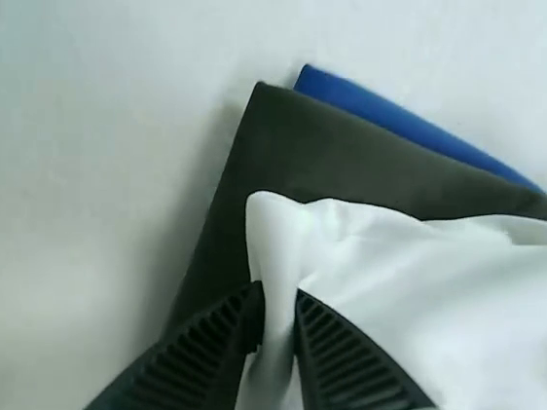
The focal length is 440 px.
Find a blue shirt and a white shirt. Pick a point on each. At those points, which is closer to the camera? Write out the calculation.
Blue shirt: pixel (403, 123), depth ≈ 16.9 cm
White shirt: pixel (443, 322), depth ≈ 14.4 cm
Compare the depths: 14.4 < 16.9
Closer to the camera: white shirt
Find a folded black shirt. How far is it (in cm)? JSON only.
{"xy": [297, 157], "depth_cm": 15.0}
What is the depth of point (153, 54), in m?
0.16
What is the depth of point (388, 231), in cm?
15.0
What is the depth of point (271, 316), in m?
0.12
